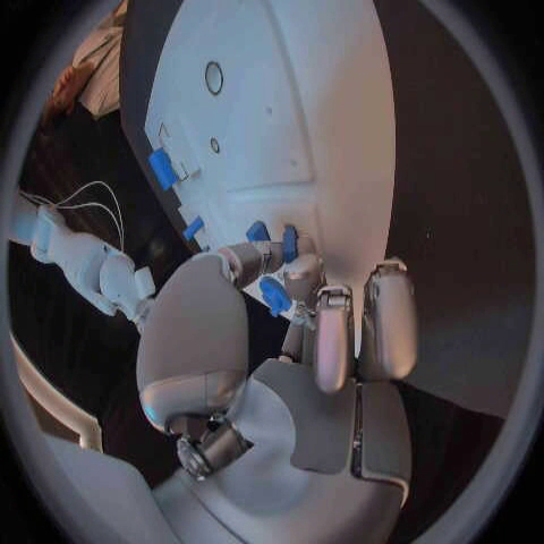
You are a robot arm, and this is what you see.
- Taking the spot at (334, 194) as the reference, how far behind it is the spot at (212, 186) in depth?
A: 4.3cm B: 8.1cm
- B
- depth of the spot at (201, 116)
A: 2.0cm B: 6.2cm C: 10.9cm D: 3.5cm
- C
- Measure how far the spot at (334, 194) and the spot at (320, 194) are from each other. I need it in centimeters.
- 1.1cm.
